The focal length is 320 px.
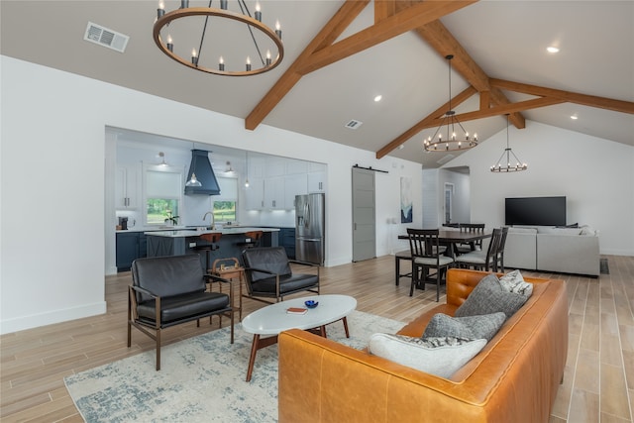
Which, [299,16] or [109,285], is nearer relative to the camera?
[299,16]

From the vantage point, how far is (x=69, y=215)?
3643 millimetres

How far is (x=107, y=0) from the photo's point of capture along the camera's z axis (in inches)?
120

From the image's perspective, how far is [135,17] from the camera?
3260mm

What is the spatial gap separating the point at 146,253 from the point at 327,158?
4335 millimetres

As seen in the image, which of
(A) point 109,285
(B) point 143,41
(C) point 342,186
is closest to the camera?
(B) point 143,41

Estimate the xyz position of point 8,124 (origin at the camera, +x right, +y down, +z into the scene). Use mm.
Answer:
(-3148, -889, 3254)

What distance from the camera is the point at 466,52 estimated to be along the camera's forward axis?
17.7 ft

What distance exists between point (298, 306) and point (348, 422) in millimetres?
1745

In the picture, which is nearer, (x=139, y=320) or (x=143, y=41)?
(x=139, y=320)

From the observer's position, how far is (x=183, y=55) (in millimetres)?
3867

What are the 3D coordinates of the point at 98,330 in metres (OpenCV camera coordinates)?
(-2.27, 1.23, 3.31)

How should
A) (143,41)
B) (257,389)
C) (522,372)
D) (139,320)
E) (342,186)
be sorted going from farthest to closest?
(342,186) > (143,41) > (139,320) > (257,389) > (522,372)

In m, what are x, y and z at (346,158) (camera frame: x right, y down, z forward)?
(0.69, -1.25, 7.48)

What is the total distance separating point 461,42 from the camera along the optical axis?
5094mm

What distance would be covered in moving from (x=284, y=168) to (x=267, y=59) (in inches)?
228

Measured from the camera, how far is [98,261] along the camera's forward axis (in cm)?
385

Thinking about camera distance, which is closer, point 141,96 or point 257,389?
point 257,389

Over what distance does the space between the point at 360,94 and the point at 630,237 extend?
8.00 metres

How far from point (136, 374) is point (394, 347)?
2.20 m

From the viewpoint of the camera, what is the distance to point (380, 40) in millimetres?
3691

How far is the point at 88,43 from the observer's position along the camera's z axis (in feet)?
11.1

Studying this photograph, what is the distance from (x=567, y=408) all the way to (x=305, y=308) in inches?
73.1
